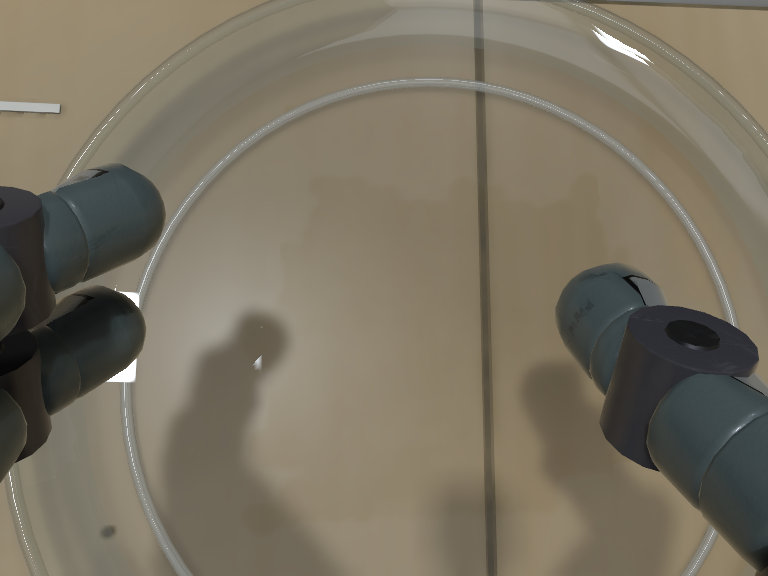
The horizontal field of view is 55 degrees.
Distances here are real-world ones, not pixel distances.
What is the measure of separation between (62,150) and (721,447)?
0.204m

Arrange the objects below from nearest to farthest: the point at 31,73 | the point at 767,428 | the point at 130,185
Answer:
the point at 767,428, the point at 130,185, the point at 31,73

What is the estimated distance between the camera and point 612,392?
0.362ft

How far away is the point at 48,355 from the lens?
0.371 ft

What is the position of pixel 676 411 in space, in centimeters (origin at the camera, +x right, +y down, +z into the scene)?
(3.9, 1.6, 9.7)

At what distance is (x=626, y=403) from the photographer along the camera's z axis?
4.20 inches

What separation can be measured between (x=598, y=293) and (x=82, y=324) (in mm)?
84

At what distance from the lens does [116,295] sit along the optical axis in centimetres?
12.8

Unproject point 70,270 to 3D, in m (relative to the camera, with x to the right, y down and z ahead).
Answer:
(-0.045, -0.003, 0.105)

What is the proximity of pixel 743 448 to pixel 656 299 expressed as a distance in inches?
1.42

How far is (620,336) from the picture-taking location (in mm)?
111

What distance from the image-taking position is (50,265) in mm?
102

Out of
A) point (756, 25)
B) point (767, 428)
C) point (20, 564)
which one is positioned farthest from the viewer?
point (756, 25)

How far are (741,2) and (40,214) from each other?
0.243m

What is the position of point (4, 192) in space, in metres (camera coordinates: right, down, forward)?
(-0.053, -0.013, 0.103)

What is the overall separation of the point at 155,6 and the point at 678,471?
212mm

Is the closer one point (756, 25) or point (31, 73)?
point (31, 73)

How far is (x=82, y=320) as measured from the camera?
120 millimetres

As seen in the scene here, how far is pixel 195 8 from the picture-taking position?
236 mm

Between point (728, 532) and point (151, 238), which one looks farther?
point (151, 238)

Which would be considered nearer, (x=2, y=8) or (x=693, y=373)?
(x=693, y=373)

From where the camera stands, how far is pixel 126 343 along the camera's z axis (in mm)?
125
